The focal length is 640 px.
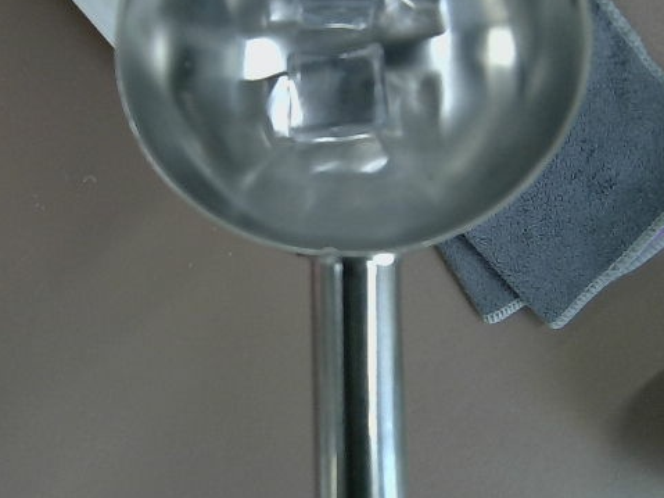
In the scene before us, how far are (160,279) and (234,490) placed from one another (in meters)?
0.120

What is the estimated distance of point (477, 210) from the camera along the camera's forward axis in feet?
0.414

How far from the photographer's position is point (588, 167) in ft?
1.049

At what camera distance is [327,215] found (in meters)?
0.121

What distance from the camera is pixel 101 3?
0.943ft

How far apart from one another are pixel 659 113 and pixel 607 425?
16.3 centimetres

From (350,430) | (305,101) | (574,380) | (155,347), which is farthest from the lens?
(574,380)

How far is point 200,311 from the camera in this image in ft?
1.058

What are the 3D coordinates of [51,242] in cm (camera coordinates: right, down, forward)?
(-13.8, -0.3, 31.1)

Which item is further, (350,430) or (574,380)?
(574,380)

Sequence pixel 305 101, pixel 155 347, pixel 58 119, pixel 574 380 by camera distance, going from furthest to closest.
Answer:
pixel 574 380 → pixel 155 347 → pixel 58 119 → pixel 305 101

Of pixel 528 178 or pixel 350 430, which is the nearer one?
pixel 350 430

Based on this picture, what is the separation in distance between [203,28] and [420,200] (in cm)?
5.6

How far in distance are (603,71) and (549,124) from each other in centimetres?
21.0

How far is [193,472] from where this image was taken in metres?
0.337

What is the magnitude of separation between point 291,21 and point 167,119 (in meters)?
0.032

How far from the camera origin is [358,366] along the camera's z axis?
104mm

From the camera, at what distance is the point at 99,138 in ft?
0.996

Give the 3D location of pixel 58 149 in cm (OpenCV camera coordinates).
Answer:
(-13.2, -4.8, 30.3)

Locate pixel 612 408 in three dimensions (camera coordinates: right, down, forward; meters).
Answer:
(0.148, 0.084, 0.349)

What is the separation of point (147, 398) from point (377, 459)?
9.90 inches

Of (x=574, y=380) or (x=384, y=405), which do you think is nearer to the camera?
(x=384, y=405)

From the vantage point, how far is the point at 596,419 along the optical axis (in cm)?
35.0
